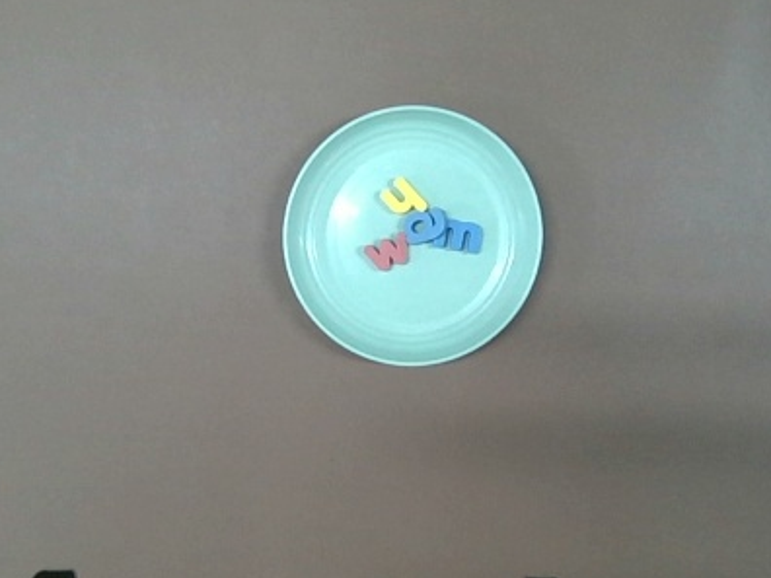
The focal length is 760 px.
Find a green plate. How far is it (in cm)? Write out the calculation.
Pixel: (417, 312)
Opposite edges: (283, 236), (542, 236)
Size in the image = 542 - 283 = 259 px
Real size: about 20.0 cm
Distance from the camera = focal length * real size / size in the image = 760 * 20.0 / 259 = 58.7 cm
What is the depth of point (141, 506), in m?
0.642
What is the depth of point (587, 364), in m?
0.616
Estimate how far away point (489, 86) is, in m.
0.592
